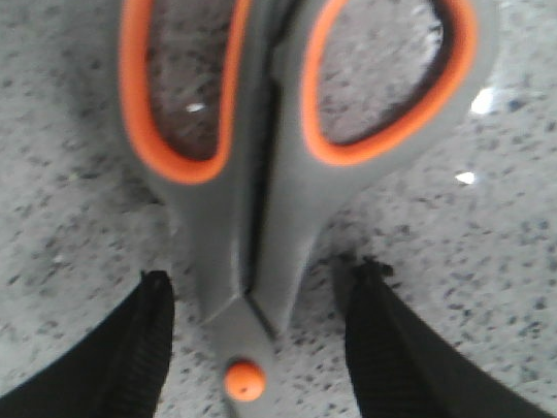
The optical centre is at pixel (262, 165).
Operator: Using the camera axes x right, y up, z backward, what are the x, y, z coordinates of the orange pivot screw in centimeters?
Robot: (-0.4, -5.5, -12.9)
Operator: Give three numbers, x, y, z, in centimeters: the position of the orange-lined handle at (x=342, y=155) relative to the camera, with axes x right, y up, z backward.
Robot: (1.8, 0.2, -11.3)
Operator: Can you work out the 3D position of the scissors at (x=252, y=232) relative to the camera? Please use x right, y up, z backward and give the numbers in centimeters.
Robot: (-0.3, -1.6, -12.1)
